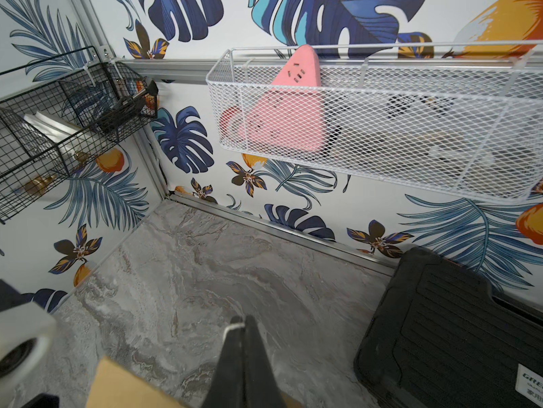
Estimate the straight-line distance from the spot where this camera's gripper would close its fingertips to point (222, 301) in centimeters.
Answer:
46.0

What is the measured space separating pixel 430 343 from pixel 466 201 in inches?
9.15

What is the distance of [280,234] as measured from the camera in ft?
2.133

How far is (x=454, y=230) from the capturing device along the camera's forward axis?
488 mm

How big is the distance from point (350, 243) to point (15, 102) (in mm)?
772

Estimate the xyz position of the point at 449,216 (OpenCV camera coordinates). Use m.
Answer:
(0.329, 0.020, 0.472)

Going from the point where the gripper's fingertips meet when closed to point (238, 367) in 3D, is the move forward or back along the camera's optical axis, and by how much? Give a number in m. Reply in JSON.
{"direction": "back", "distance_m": 0.028}

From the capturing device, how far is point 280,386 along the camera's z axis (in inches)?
16.26

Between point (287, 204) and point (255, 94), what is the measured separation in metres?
0.355

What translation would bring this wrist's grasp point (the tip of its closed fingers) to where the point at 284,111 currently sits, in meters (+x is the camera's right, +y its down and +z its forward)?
(0.027, -0.168, 0.221)

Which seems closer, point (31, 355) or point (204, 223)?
point (31, 355)

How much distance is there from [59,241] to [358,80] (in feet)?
2.385

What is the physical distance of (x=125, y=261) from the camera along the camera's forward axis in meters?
0.584

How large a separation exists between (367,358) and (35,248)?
0.719m

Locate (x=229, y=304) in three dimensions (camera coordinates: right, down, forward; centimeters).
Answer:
(-9.8, 21.0, 51.0)

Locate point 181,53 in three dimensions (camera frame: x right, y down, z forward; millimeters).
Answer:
(-188, -291, 449)

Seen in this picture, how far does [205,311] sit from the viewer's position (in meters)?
0.497

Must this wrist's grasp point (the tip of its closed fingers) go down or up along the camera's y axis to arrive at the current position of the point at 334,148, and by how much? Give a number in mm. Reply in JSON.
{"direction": "up", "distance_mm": 120}

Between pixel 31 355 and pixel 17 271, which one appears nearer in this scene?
pixel 31 355

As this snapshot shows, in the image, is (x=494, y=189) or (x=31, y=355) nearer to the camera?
(x=31, y=355)

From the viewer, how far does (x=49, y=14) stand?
15.76 inches

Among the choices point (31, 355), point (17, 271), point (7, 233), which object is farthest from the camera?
point (17, 271)

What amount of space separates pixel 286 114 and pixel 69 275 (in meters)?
0.683

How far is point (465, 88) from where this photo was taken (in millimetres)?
305

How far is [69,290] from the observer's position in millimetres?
565

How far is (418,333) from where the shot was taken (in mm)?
410

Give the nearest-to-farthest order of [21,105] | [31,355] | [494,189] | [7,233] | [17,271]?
1. [31,355]
2. [494,189]
3. [21,105]
4. [7,233]
5. [17,271]
